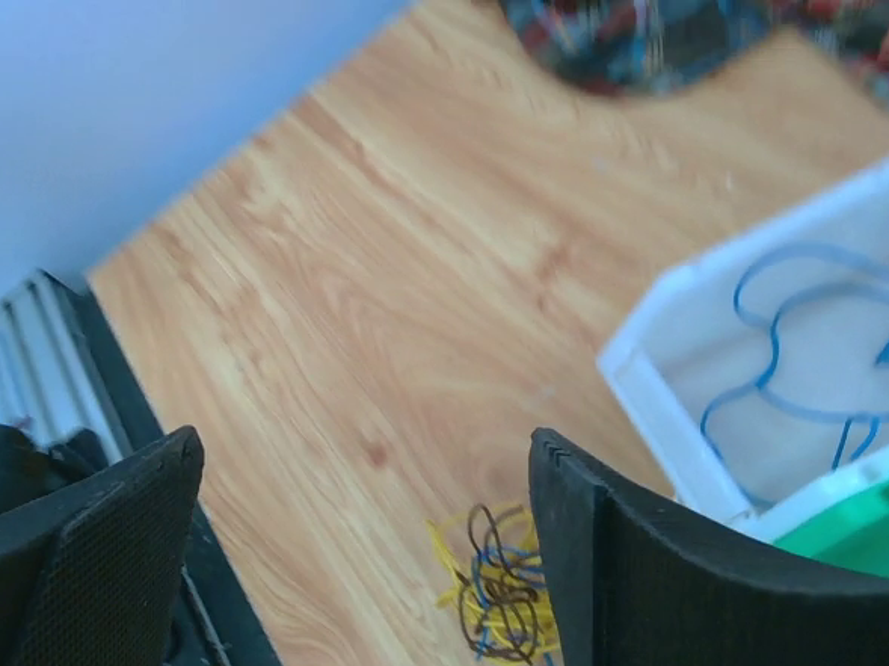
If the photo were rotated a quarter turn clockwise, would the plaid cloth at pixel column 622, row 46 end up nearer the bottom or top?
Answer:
bottom
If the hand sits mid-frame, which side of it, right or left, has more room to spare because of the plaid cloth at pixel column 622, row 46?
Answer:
left
